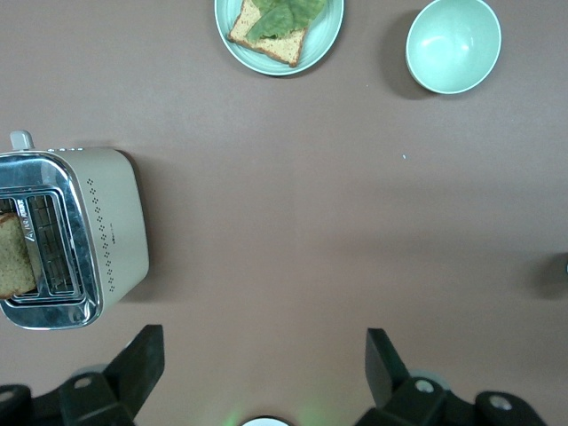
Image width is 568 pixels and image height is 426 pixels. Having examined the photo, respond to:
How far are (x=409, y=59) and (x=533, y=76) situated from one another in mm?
221

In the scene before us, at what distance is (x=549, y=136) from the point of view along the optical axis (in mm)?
569

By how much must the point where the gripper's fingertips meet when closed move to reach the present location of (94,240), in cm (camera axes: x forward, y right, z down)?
(30.5, -25.4, -3.0)

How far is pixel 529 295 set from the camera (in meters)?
0.63

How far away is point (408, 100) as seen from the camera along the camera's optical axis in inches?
22.34

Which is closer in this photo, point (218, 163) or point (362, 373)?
point (218, 163)

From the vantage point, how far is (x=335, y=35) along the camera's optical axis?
527 mm

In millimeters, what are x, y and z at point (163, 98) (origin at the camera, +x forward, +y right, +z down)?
(584, -210, -201)

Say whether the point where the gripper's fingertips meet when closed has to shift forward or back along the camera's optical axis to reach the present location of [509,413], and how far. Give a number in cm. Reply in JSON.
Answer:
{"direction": "back", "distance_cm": 7.2}

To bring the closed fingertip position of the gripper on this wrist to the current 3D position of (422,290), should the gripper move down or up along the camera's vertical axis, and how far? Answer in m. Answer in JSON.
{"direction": "down", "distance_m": 0.075}

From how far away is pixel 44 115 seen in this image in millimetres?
598

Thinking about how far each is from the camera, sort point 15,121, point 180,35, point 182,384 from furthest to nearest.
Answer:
point 182,384, point 15,121, point 180,35

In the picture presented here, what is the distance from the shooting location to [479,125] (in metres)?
0.57

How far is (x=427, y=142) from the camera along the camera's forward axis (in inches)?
22.84

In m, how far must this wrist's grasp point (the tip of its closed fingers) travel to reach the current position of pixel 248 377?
0.59

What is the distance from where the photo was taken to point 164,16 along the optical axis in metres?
0.56

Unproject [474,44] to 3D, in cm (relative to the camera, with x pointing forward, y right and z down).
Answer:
(52.2, 28.7, -26.3)

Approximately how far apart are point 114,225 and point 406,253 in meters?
0.49

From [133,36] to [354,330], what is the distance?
0.65 meters

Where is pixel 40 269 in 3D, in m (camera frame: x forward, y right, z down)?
(0.474, -0.343, 0.073)

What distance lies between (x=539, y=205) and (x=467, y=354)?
307 mm

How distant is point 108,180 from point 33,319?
0.746 feet

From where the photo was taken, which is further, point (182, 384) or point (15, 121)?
point (182, 384)

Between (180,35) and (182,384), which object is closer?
(180,35)

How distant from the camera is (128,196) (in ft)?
1.86

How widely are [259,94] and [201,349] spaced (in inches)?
19.55

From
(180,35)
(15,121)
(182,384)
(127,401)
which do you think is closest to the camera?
(127,401)
